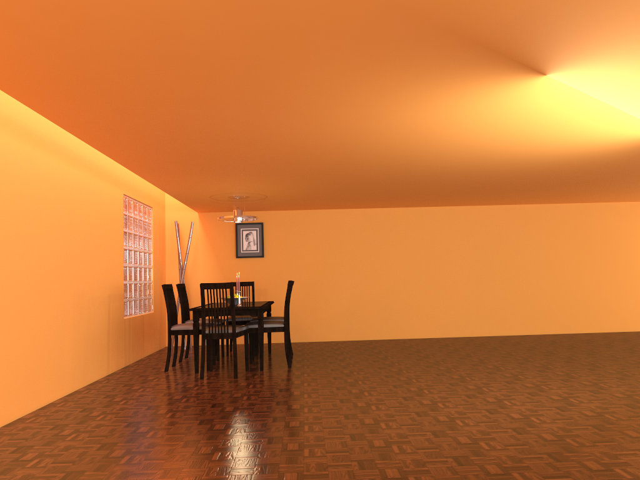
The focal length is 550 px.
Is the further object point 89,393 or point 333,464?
point 89,393

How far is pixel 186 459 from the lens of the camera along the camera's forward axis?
2.55 metres

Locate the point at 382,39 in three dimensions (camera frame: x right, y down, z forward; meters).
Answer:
(0.24, -0.77, 2.12)

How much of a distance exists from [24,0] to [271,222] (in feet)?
18.1

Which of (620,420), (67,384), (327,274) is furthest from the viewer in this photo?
(327,274)

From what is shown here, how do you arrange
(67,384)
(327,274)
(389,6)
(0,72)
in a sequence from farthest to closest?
(327,274)
(67,384)
(0,72)
(389,6)

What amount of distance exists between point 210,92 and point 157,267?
14.8ft

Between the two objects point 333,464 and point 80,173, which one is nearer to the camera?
point 333,464

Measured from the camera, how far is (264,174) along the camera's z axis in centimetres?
476

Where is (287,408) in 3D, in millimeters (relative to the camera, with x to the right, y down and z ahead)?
(-207, 1061, 3492)

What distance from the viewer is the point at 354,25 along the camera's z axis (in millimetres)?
1993

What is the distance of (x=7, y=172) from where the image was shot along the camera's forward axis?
338 centimetres

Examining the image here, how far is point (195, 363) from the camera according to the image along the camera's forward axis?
16.2 feet

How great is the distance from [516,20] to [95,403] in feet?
11.4

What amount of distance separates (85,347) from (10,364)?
3.75 ft

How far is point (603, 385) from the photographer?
3.92 meters

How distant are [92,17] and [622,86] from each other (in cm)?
243

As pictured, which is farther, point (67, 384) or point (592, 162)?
point (592, 162)

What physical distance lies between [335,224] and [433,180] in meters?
2.20

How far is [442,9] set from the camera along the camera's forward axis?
74.6 inches

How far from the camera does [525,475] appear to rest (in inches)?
87.1

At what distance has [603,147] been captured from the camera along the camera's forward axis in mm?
4097

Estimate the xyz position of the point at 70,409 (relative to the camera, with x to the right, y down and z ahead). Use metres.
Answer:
(-1.64, 1.11, 3.65)
